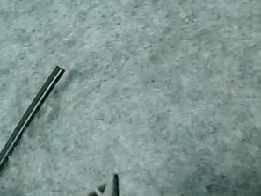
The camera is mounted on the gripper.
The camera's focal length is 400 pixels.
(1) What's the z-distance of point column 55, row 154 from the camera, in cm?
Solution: 19.7 centimeters
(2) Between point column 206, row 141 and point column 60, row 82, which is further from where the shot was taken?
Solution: point column 60, row 82
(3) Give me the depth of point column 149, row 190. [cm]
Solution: 17.3 centimeters
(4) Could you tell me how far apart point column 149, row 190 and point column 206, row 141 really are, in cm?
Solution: 3.4 centimeters
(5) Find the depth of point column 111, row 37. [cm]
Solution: 21.8 centimeters
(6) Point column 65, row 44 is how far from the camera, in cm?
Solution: 22.6 centimeters
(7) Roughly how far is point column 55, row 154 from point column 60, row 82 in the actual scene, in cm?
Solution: 4.0 centimeters
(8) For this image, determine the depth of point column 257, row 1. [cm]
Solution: 19.9 centimeters
